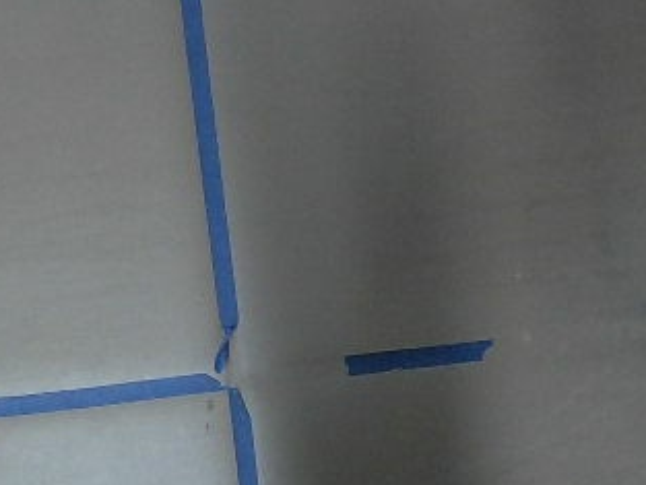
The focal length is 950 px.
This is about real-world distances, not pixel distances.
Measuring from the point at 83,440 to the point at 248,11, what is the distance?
0.233 metres

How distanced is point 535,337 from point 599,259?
5.1cm

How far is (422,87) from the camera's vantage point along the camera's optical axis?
491 mm

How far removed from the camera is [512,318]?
1.613 ft

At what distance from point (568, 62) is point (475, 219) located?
9.1 centimetres

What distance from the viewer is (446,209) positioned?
491 mm

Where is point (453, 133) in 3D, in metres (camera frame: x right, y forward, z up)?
(0.065, 0.492, 0.055)

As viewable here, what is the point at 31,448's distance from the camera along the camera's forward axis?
474 millimetres

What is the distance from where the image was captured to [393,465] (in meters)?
0.486

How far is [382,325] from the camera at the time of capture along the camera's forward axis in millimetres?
487

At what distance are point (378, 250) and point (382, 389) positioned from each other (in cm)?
7.0

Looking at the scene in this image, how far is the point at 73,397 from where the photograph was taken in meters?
0.475

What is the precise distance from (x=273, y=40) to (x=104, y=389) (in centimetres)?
19.6

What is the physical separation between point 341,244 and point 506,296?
8.8 centimetres

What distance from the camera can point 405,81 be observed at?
49.1cm

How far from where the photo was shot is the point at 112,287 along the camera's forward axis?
1.570 ft

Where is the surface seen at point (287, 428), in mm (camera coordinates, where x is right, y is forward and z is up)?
(-18, 483, -95)

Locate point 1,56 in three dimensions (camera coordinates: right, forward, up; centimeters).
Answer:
(-16.2, 47.7, 9.4)
